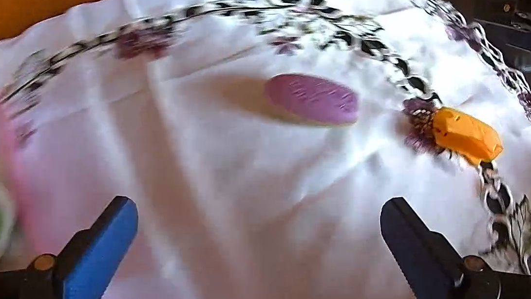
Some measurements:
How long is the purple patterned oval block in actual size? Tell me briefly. About 7.4 cm.
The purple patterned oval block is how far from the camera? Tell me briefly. Maybe 21.7 cm.
